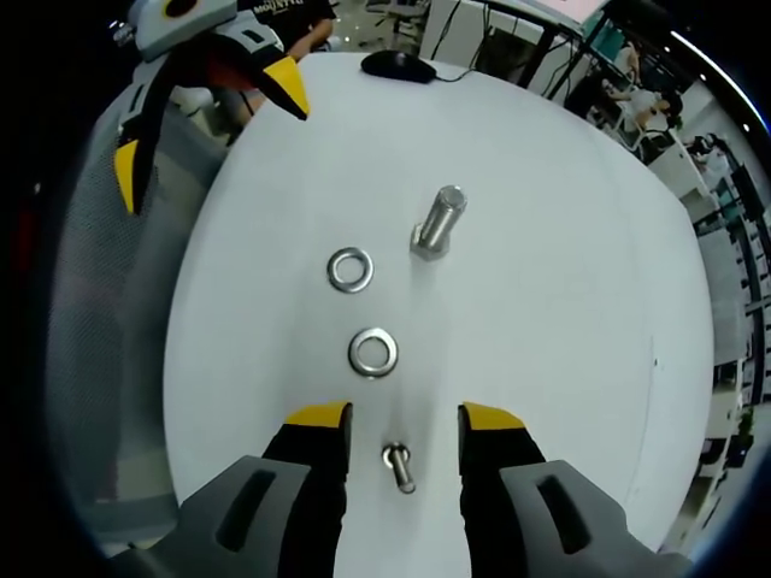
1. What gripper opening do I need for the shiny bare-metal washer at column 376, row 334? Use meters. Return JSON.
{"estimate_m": 0.034}
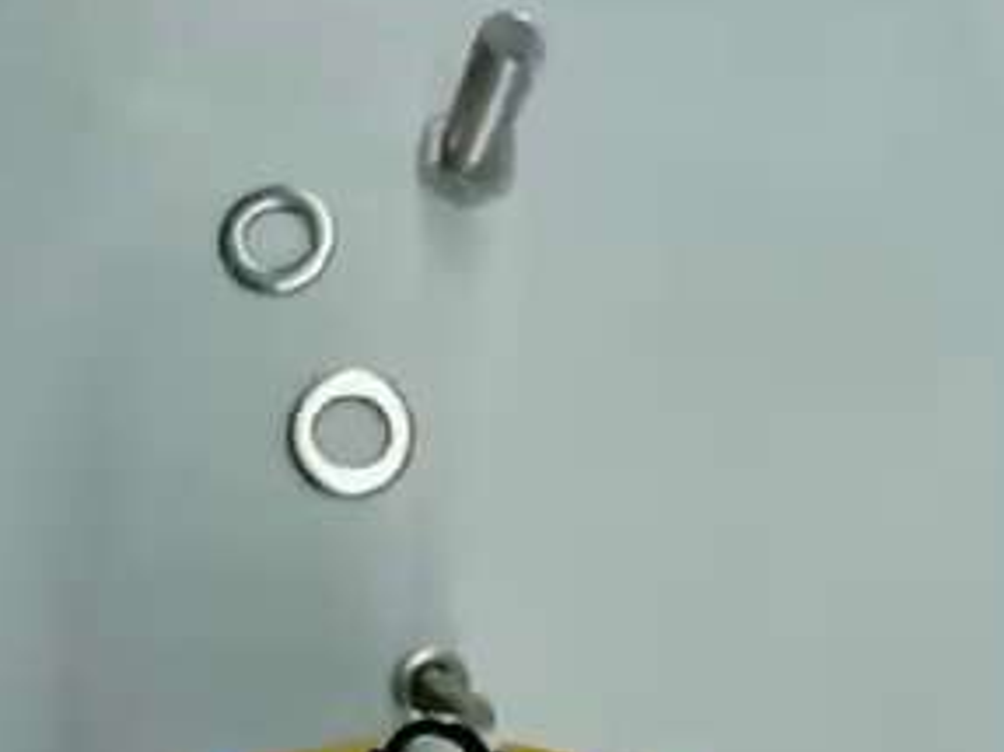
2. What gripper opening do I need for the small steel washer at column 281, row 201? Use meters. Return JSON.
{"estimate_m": 0.035}
